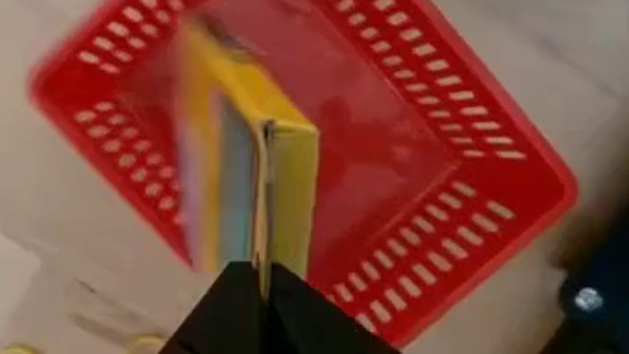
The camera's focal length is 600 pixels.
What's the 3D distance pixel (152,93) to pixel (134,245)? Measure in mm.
66 mm.
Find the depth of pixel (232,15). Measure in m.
0.239 m.
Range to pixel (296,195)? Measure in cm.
10.5 cm.
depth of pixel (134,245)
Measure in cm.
24.9 cm.
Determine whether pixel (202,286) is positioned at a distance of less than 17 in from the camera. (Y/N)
Y.
